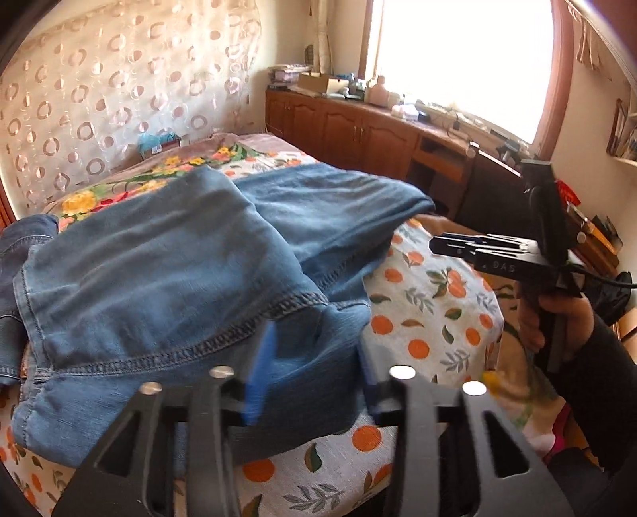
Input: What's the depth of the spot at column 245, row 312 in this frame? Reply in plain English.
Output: In this image, the depth of the spot at column 245, row 312 is roughly 168 mm.
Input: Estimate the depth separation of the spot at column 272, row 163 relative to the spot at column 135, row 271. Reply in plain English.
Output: The distance from the camera to the spot at column 272, row 163 minus the distance to the spot at column 135, row 271 comes out to 253 mm.
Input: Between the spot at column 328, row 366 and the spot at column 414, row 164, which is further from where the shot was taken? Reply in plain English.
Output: Between the spot at column 328, row 366 and the spot at column 414, row 164, the one that lies farther from the camera is the spot at column 414, row 164.
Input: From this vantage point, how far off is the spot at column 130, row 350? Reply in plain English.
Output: The photo places the spot at column 130, row 350 at a depth of 131 mm.
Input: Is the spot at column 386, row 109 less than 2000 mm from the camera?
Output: Yes.
